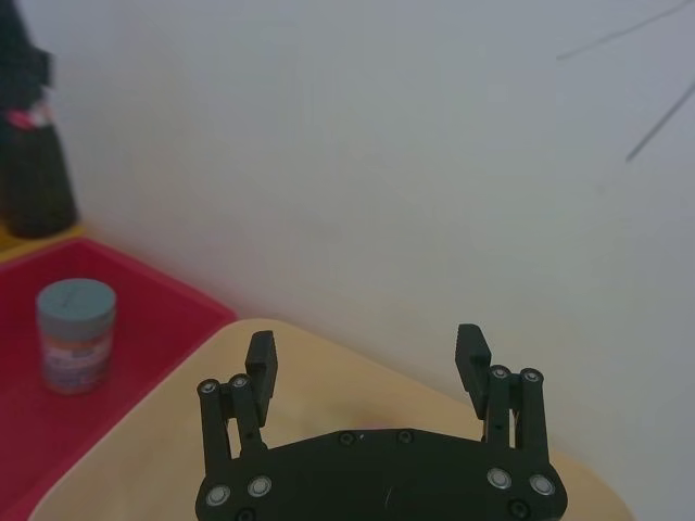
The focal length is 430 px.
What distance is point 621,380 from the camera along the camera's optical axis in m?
0.332

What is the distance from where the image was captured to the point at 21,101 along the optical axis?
211mm

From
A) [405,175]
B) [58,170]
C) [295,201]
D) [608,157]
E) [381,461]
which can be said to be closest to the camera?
[381,461]

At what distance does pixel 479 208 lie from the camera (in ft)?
1.037

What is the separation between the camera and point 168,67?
0.350 m

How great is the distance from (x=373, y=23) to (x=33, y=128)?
216 millimetres

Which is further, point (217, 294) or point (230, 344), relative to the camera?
point (217, 294)

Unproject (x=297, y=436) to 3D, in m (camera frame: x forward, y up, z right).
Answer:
(0.368, -0.153, -0.045)

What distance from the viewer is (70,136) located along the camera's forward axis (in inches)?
16.01

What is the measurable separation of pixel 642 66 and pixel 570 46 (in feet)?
0.142

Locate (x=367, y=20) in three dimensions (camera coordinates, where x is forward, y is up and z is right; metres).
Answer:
(0.291, 0.165, 0.012)

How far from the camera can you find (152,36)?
34.3 cm

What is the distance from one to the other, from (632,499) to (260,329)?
352mm

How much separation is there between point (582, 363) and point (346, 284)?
20.1 centimetres

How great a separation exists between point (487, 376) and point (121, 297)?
35.4 centimetres

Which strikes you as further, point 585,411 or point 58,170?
point 585,411

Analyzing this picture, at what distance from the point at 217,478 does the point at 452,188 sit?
0.855 ft

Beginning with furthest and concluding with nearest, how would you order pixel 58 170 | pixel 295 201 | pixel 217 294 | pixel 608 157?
pixel 217 294 → pixel 295 201 → pixel 608 157 → pixel 58 170

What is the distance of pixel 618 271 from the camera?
0.302m

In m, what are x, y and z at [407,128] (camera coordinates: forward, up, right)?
(0.310, 0.096, 0.042)

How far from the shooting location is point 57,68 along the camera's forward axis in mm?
382

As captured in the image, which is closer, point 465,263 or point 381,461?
point 381,461

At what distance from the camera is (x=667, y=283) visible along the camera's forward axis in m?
0.295
